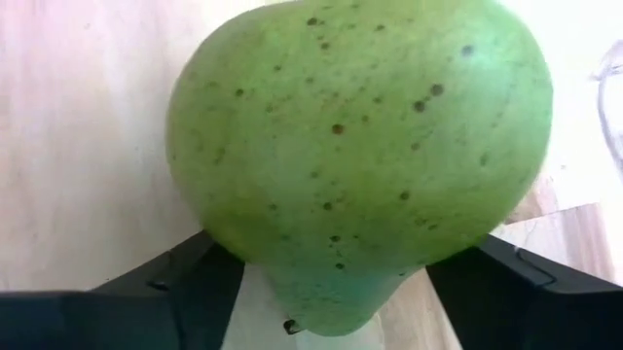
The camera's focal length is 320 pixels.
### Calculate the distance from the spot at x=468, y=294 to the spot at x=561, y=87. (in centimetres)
I get 10.0 centimetres.

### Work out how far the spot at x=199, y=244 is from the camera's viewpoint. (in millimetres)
About 78 millimetres.

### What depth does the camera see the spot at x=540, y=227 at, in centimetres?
12.6 centimetres or so.

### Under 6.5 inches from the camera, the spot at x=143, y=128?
Yes

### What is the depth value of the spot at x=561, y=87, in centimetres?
It's about 12.5 centimetres away.

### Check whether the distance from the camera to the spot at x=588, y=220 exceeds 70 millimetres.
Yes

